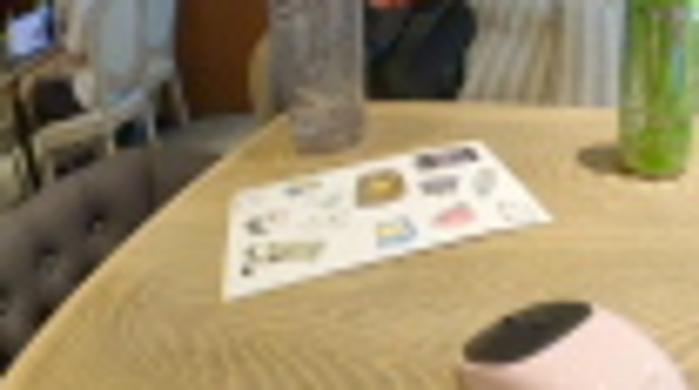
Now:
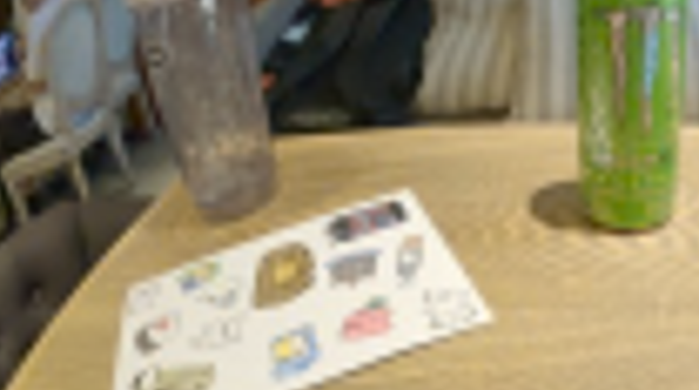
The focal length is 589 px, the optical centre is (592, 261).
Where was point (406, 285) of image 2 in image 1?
[483, 197]
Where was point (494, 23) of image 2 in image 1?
[531, 37]
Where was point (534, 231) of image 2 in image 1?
[580, 173]
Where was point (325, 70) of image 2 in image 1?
[375, 66]
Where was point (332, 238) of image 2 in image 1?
[418, 168]
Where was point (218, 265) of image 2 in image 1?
[319, 181]
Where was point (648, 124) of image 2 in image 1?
[674, 94]
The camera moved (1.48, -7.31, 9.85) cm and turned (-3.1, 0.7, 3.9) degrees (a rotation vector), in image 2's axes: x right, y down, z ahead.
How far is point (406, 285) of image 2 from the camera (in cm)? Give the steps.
In image 1: (483, 197)
Lens distortion: small
With the camera's turn undone = (483, 197) rotated by (3.1, -0.7, -3.9) degrees = (470, 172)
Parallax in y = 172 - 285 = -113 px
Pixels from centre = 172 - 261 = -89 px
Depth = (focal length × move down - pixels from centre × move ahead) / parallax = (589 × (-7.31) - (-89) × 9.85) / (-113) = (-4305.59 - (-876.65)) / (-113) = -3428.94 / (-113) = 30.3 cm
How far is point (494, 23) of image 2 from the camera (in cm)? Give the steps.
In image 1: (531, 37)
Lens distortion: too large to triangulate
Depth by eye ≈ 113.2 cm
